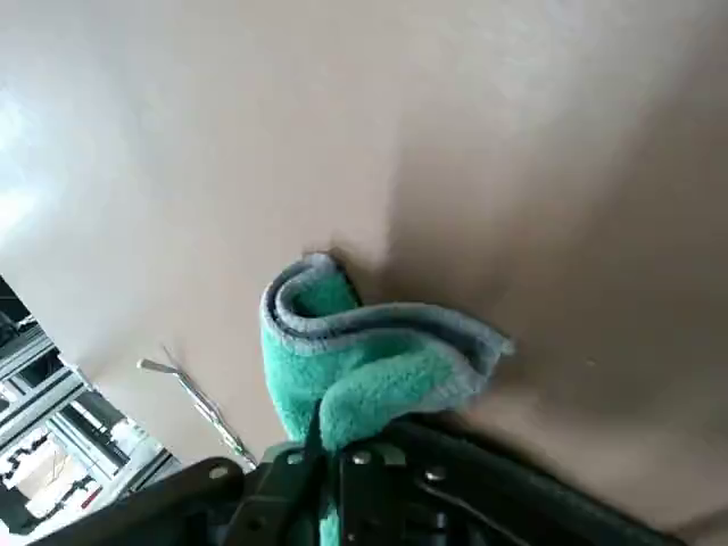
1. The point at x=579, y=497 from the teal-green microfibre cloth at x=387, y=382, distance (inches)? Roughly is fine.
About 3 inches apart.
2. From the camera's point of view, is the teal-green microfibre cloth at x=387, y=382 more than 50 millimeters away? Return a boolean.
true
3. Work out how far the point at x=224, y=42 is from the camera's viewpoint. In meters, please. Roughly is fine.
0.11 meters or so.
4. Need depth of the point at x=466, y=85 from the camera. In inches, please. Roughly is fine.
3 inches or so.
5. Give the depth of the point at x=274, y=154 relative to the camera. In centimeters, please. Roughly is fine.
About 13 centimeters from the camera.
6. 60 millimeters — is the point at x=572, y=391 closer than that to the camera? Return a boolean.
false
